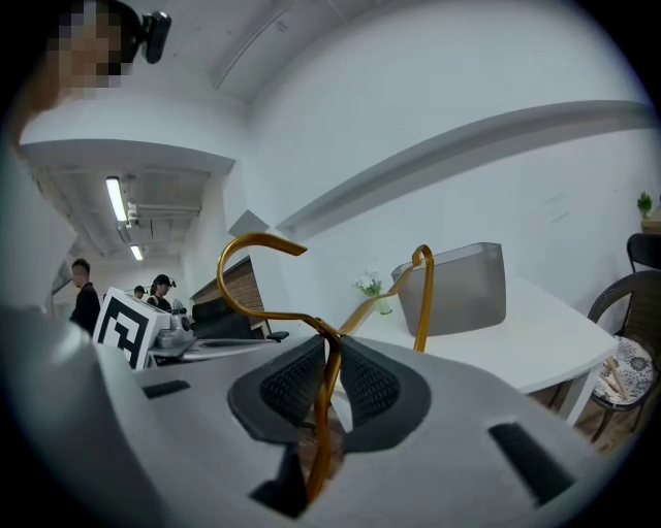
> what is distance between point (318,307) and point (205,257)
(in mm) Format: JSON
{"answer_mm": 2426}
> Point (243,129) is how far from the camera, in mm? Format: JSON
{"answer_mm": 1163}
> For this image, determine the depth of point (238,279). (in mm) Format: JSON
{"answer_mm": 1878}
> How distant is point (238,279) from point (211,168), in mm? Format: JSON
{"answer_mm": 1367}
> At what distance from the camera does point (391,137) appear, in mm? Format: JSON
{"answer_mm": 603}
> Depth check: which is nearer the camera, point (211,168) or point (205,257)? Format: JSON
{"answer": "point (211,168)"}
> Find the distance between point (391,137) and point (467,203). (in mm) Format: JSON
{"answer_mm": 488}
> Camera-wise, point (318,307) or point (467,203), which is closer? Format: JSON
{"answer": "point (467,203)"}
